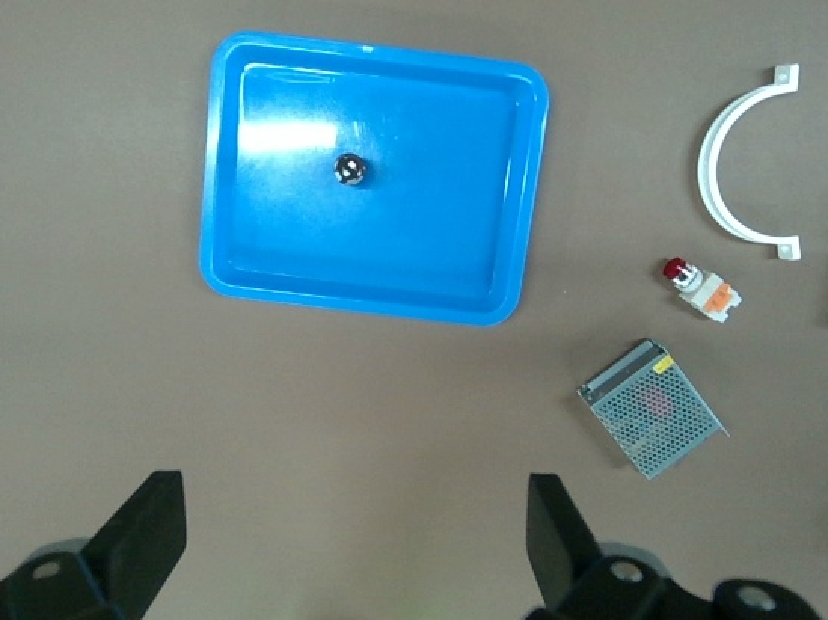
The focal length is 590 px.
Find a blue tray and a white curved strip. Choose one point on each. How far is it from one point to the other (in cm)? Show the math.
Blue tray: at (426, 240), depth: about 62.4 cm
White curved strip: at (785, 74), depth: about 57.9 cm
Offset across the image: about 39.2 cm
Depth offset = 62.4 - 57.9 = 4.5 cm
Straight-line distance = sqrt(offset across the image^2 + depth offset^2) = sqrt(39.2^2 + 4.5^2) = 39.5 cm
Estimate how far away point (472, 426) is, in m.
0.66
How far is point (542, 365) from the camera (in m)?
0.65
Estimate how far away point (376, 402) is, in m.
0.66
